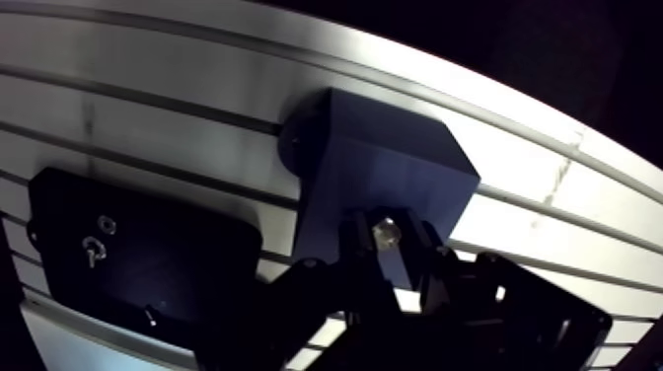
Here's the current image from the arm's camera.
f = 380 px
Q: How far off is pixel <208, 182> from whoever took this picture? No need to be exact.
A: Estimated at 26cm.
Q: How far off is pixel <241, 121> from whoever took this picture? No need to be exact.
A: Estimated at 24cm.
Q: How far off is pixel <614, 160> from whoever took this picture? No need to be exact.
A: Estimated at 23cm.
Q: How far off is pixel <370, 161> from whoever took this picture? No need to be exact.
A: Estimated at 16cm.
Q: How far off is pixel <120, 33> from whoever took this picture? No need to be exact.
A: Estimated at 20cm.
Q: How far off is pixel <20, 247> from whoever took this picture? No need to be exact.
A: Estimated at 30cm.
